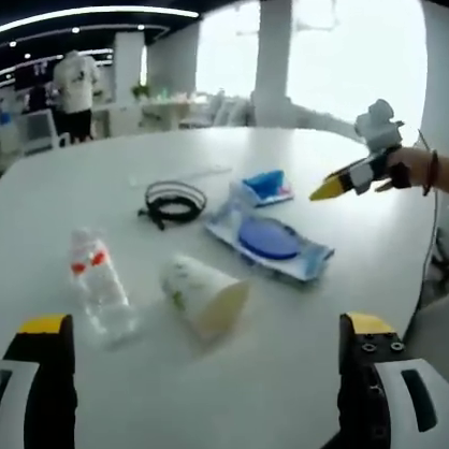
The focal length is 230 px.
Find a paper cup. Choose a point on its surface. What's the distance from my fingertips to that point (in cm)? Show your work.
Where the fingertips would meet: pixel (199, 309), depth ≈ 12.4 cm
Paper cup: pixel (208, 297), depth ≈ 19.5 cm
Forward = object depth − fingertip depth = 19.5 − 12.4 = 7.1 cm
Right of the fingertips ≈ 0.7 cm
Down from the fingertips ≈ 1.7 cm
Distance = √(forward² + right² + down²) = √(7.1² + 0.7² + 1.7²) = 7.3 cm
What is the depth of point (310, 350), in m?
0.201
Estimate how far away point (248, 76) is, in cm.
291.7
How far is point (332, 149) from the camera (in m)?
1.093
